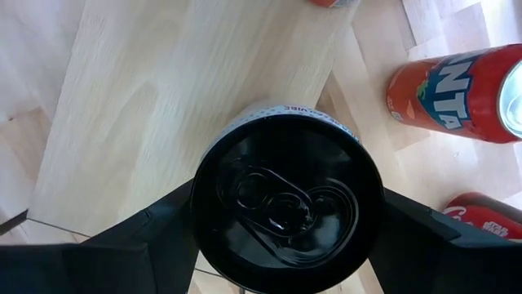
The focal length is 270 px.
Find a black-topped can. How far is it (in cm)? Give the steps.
Location: (287, 197)
Edge pixels: (191, 199), (382, 199)
Apparent span = 382 - 191 = 191 px
Actual span ~ 5.9 cm
Distance from the camera = focal length * actual span / apparent span = 270 * 5.9 / 191 = 8.3 cm
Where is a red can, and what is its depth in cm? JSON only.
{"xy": [453, 95], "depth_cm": 18.3}
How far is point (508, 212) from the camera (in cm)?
25.1
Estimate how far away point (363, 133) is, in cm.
28.3
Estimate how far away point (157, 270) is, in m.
0.062
